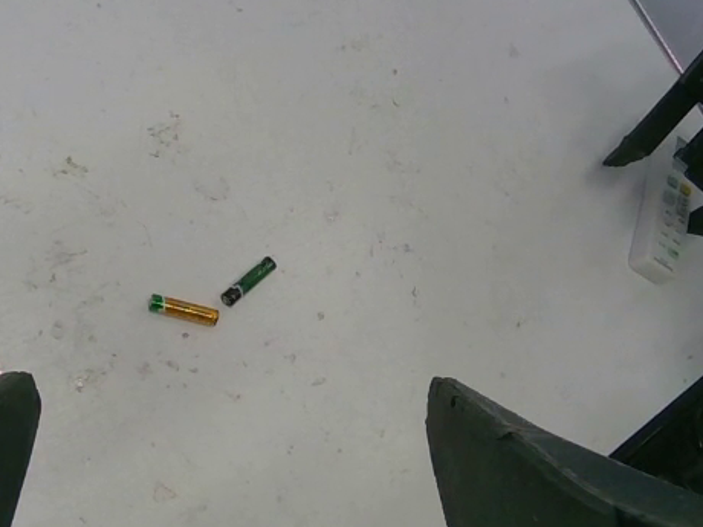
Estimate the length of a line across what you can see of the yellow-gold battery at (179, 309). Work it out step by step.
Actual size ≈ 4.2 cm
Edges: (150, 302), (217, 319)
Size in the image = √((217 − 150)² + (319 − 302)²) = 69 px
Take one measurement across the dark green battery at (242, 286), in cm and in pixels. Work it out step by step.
Actual size ≈ 4.3 cm
Edges: (223, 303), (272, 261)
Size in the image = √((272 − 223)² + (303 − 261)²) = 65 px
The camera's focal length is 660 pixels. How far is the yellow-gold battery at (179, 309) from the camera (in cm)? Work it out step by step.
Distance = focal length × actual size / size in the image = 660 × 4.2 / 69 = 40.2 cm
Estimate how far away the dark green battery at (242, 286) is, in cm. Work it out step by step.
Distance = focal length × actual size / size in the image = 660 × 4.3 / 65 = 43.7 cm
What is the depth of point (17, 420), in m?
0.137
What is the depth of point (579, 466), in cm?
9.1
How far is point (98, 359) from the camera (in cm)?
39.0
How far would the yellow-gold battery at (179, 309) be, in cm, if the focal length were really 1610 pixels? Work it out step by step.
Distance = focal length × actual size / size in the image = 1610 × 4.2 / 69 = 98.0 cm
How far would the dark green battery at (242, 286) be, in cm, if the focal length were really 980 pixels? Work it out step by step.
Distance = focal length × actual size / size in the image = 980 × 4.3 / 65 = 64.8 cm
